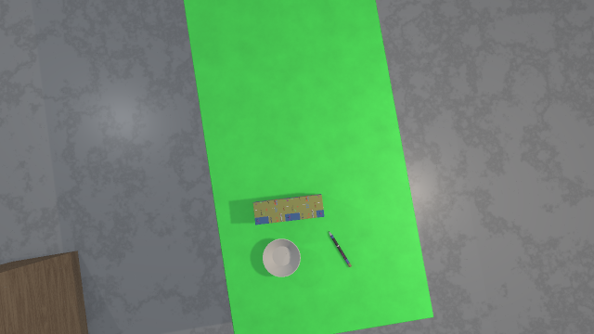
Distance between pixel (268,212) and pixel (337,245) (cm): 22.7
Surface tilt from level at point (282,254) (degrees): 0
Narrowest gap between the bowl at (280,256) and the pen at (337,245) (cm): 10.2
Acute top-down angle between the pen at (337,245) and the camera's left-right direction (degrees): 58
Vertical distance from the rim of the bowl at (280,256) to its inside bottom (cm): 2.7
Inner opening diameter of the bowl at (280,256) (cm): 10.5
